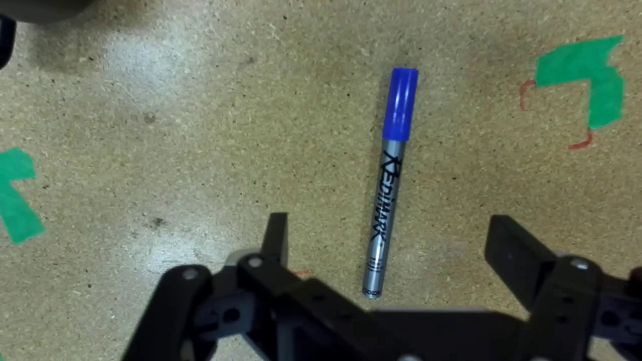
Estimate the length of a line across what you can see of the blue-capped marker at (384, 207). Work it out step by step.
True size ≈ 15.4 cm
Edges: (372, 298), (405, 68)
Size in the image = sqrt((405 - 372)^2 + (298 - 68)^2) = 232 px
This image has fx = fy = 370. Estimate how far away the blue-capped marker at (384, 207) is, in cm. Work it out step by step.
Distance from the camera = focal length * true size / size in the image = 370 * 15.4 / 232 = 24.6 cm
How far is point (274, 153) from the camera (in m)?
0.237
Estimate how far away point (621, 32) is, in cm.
22.6
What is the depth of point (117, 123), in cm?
22.6
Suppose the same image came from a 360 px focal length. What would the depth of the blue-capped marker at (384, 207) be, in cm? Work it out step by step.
Distance from the camera = focal length * true size / size in the image = 360 * 15.4 / 232 = 23.9 cm
